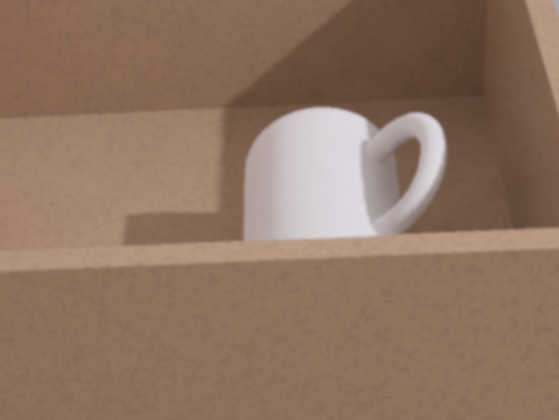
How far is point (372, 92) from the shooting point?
2.607ft

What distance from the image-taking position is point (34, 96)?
0.80 meters

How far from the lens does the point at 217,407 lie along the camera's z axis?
20.96 inches

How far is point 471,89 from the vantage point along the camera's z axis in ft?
2.61

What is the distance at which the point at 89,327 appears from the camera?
0.51 metres

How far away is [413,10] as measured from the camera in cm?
76.8
